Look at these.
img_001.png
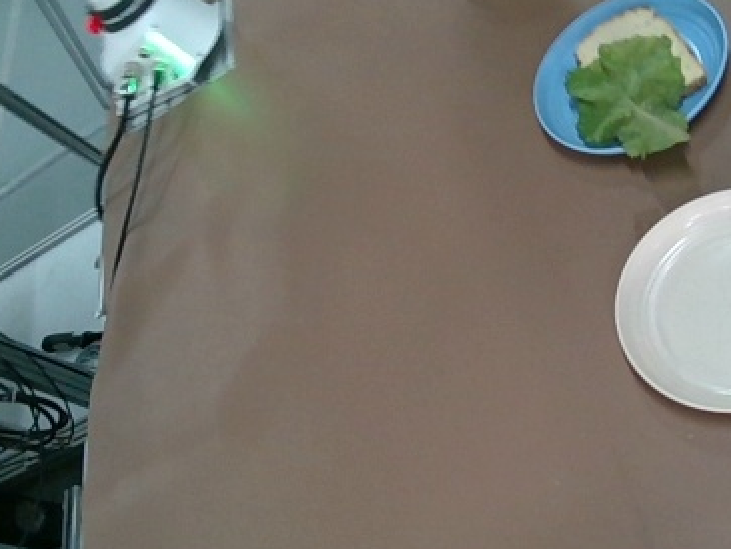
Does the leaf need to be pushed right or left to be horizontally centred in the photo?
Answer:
left
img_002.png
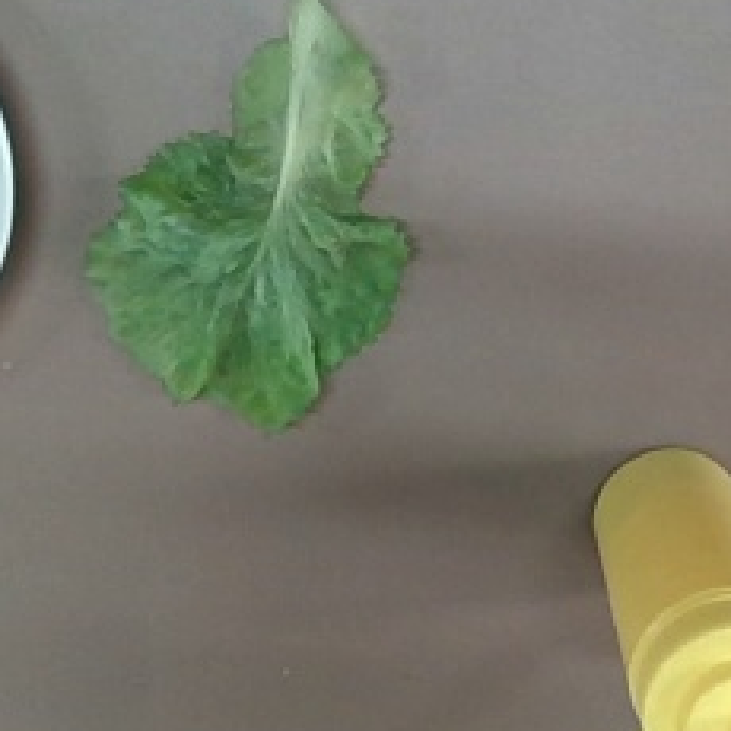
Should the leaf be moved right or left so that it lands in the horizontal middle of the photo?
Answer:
right
